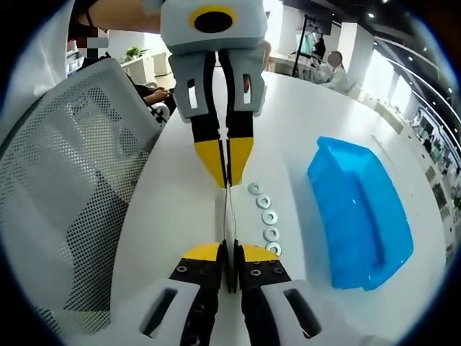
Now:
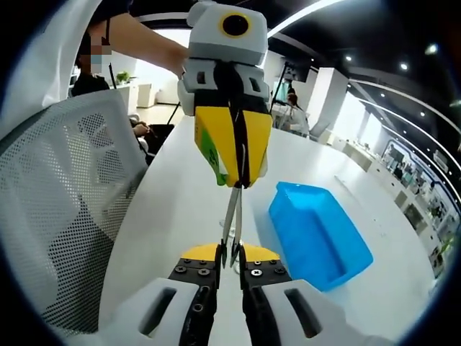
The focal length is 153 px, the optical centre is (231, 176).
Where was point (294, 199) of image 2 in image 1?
[338, 158]
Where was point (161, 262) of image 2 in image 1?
[176, 246]
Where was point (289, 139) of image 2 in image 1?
[320, 92]
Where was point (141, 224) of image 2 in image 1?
[153, 199]
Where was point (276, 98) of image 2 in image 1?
[300, 51]
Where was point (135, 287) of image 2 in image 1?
[147, 278]
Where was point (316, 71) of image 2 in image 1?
[339, 25]
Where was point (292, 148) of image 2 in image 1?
[326, 101]
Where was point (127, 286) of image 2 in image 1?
[139, 277]
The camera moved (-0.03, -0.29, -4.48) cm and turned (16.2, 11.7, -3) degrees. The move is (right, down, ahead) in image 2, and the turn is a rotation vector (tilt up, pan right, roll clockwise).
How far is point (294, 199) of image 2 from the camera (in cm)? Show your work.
In image 1: (338, 158)
Lens distortion: too large to triangulate
Depth ≈ 23.9 cm
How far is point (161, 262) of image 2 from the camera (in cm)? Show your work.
In image 1: (176, 246)
Lens distortion: too large to triangulate
Depth ≈ 13.1 cm
